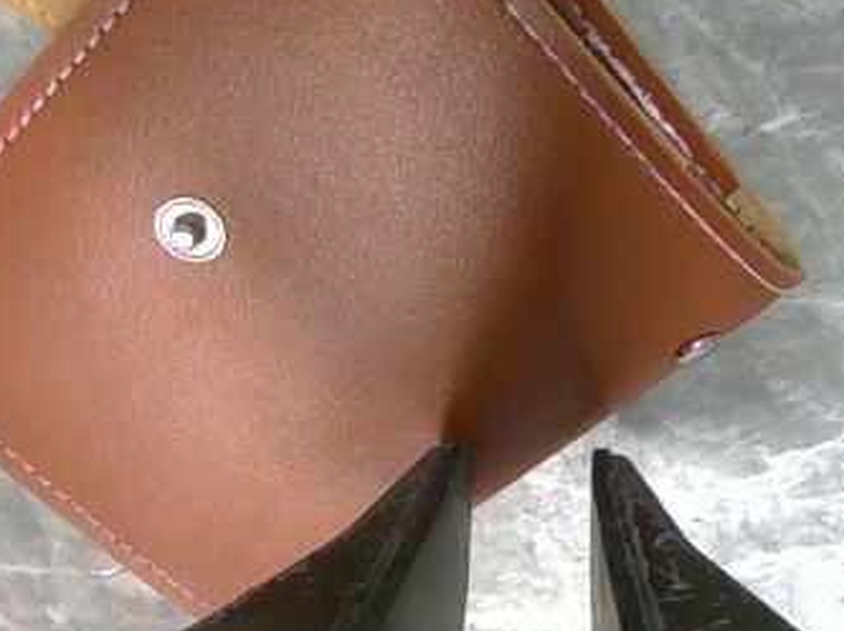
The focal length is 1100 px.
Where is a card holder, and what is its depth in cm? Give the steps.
Position in the image: (343, 224)
Edges: (79, 15), (573, 437)
Apparent size = √((573 − 79)² + (437 − 15)²) = 650 px
Real size ≈ 7.8 cm
Distance = focal length × real size ÷ apparent size = 1100 × 7.8 ÷ 650 = 13.2 cm
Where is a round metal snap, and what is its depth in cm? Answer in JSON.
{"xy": [186, 224], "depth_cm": 13.5}
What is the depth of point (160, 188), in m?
0.133
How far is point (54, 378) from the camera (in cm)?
14.8
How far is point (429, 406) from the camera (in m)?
0.144
